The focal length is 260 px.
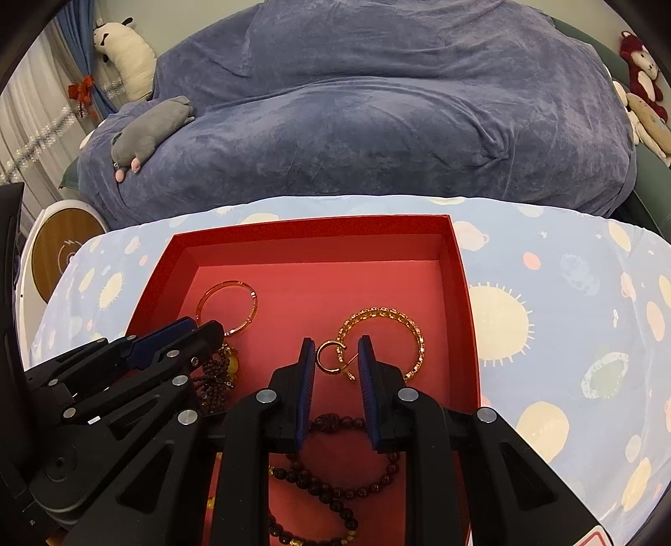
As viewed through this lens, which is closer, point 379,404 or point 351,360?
point 379,404

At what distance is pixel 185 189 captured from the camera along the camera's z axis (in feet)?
2.327

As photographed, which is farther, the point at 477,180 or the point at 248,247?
the point at 477,180

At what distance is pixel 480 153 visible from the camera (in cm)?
53.3

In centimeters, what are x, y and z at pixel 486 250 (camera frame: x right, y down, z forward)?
(13.1, -2.9, 19.9)

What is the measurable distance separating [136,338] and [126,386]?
55mm

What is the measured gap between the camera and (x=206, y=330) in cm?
13.6

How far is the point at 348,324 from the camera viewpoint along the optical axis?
0.588 feet

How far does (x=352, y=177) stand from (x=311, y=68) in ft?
1.809

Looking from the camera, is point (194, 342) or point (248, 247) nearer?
point (194, 342)

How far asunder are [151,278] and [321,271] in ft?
0.497

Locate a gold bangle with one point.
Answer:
(403, 332)

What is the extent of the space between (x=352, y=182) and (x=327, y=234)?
0.530 meters

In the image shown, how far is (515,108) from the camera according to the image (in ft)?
1.555

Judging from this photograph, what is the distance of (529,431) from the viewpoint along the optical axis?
0.113 metres

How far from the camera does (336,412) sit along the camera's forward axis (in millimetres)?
150

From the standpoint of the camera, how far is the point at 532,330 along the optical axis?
0.152 m

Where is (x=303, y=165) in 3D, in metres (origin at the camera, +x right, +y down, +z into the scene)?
(-0.088, -0.310, 0.634)
